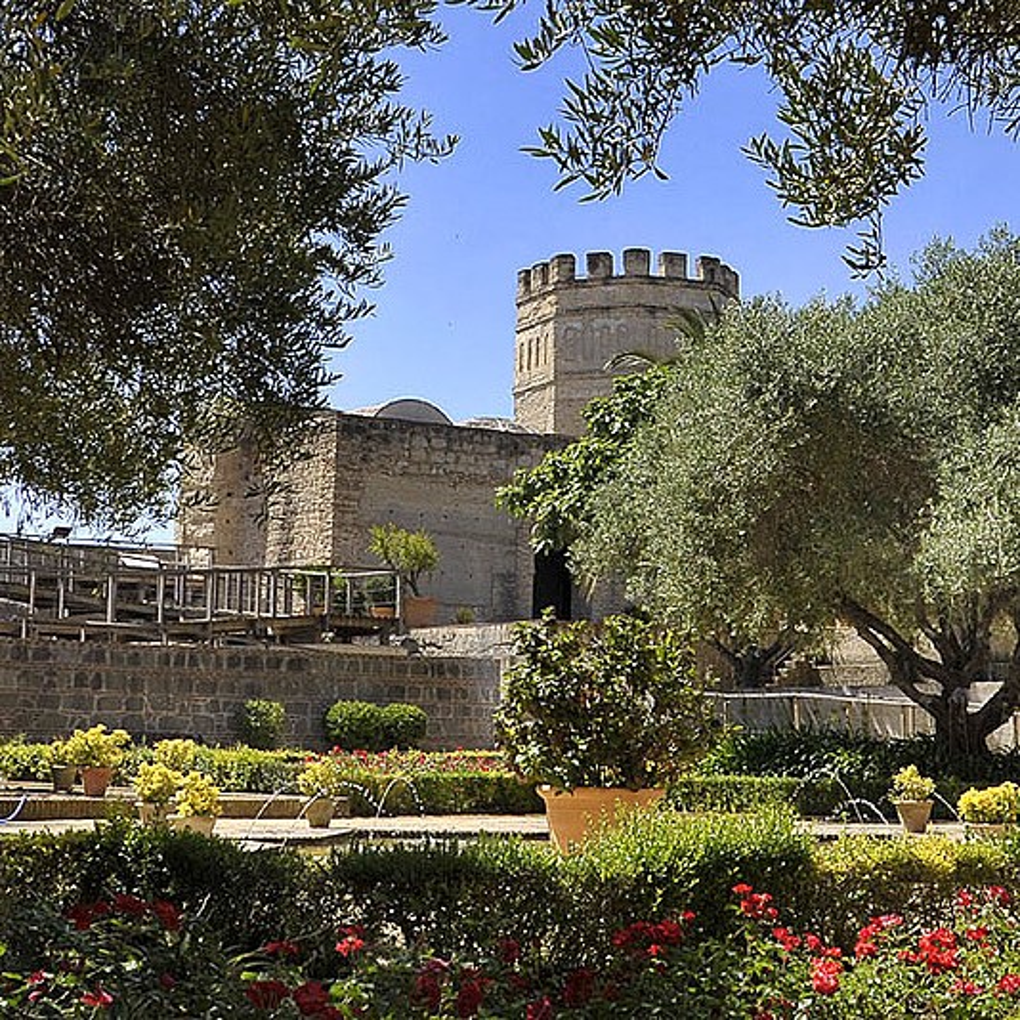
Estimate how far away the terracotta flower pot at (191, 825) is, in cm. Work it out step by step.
Opposite edges: (172, 818), (215, 827)
True size ≈ 30.6 cm
Size in the image = √((215 - 172)² + (827 - 818)²) = 44 px
Focal length ≈ 1500 px
Depth = focal length × true size / size in the image = 1500 × 30.6 / 44 = 1043.2 cm
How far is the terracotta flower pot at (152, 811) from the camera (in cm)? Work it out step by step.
Opposite edges: (138, 810), (170, 810)
True size ≈ 24.3 cm
Size in the image = 170 - 138 = 32 px
Depth = focal length × true size / size in the image = 1500 × 24.3 / 32 = 1139.1 cm
